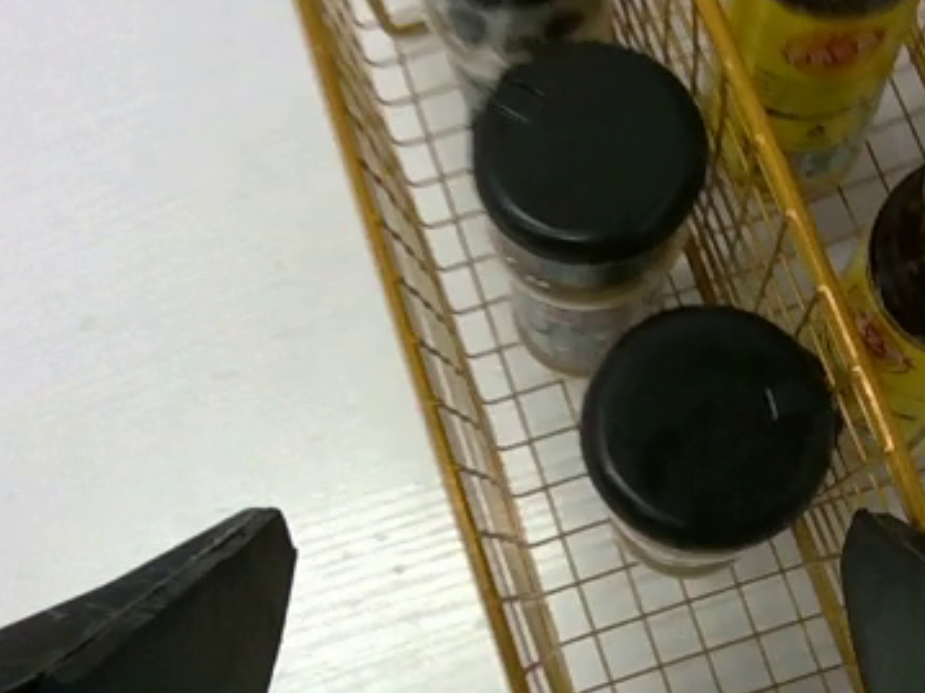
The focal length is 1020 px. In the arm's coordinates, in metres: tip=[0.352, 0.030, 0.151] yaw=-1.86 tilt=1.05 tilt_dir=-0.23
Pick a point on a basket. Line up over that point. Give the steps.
Basket: at (421, 369)
Going straight down, the gripper lands at: (628, 558)
Gap right in the picture: about -0.031 m
Gap up in the picture: about 0.033 m
Picture right, in the arm's axes = (cos(yaw), sin(yaw)) = (cos(-1.86), sin(-1.86)) = (-0.285, -0.958)
Picture up, in the arm's axes = (-sin(yaw), cos(yaw)) = (0.958, -0.285)
Move = gap right * picture right + gap up * picture up = -0.031 * (-0.285, -0.958) + 0.033 * (0.958, -0.285) = (0.040, 0.020) m
Target = tip + move = (0.352, 0.030) + (0.040, 0.020) = (0.392, 0.050) m
Length of the move = sqrt(0.040^2 + 0.020^2) = 0.045 m
Already lined up (within 0.02 m)? 0.045 >= 0.02, so no
